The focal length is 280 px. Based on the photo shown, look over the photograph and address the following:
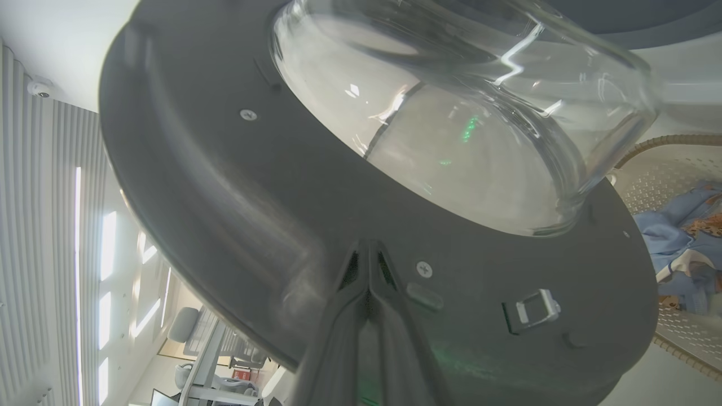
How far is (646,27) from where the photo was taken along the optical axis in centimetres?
24.5

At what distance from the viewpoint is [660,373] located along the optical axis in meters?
0.384

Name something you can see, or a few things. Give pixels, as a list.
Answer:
- latch (533, 309)
